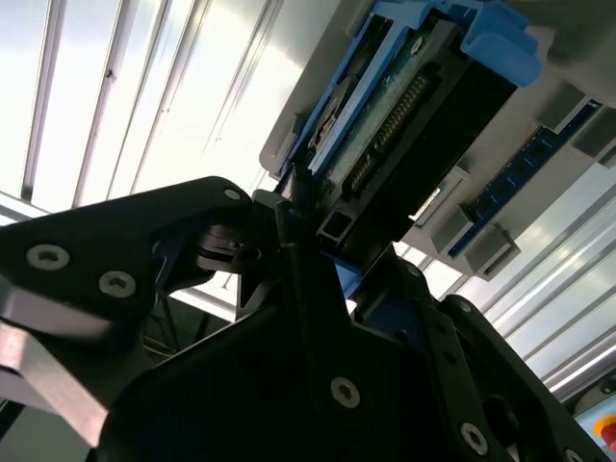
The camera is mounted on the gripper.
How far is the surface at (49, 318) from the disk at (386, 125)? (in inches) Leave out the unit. 3.5
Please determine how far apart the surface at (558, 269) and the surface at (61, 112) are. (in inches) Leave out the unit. 16.4
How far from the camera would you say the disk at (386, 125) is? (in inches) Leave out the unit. 4.1
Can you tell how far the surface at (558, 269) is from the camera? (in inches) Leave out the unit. 12.8
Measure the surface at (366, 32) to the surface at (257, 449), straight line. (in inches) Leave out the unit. 7.2
